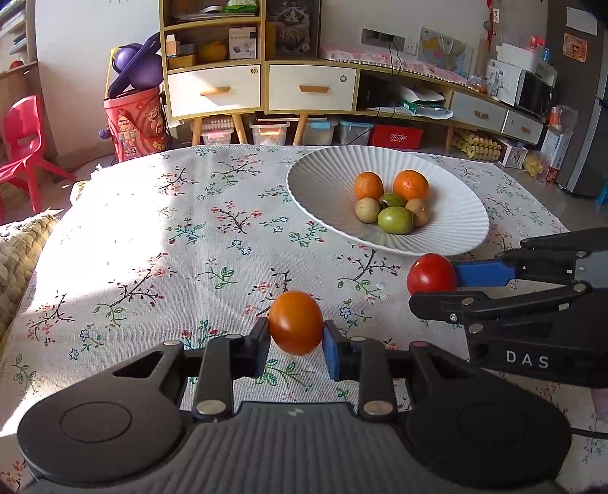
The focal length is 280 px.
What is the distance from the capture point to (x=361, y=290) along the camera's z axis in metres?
0.224

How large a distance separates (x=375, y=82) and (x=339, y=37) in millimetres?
325

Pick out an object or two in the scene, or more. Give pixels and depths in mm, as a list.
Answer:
- orange tomato (296, 322): 143 mm
- floral tablecloth (152, 228): 262 mm

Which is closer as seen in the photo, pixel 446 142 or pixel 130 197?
pixel 130 197

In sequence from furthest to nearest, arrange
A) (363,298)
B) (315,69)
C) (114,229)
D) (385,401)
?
(315,69)
(114,229)
(363,298)
(385,401)

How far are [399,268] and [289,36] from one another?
1293 mm

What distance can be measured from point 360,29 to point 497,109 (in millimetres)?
894

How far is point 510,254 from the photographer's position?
14.2 centimetres

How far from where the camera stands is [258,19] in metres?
0.776

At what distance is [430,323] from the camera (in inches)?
7.95

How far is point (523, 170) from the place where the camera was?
1441mm

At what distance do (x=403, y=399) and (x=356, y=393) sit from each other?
3.2cm

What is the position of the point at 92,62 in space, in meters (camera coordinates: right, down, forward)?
(-0.988, -0.962, 0.842)

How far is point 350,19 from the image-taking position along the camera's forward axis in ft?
3.257

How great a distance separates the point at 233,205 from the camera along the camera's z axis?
30.3 cm

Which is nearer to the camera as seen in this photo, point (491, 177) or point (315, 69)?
point (491, 177)

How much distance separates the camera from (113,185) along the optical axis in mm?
312

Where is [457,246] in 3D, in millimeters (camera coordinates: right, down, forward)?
(136, -11, 210)
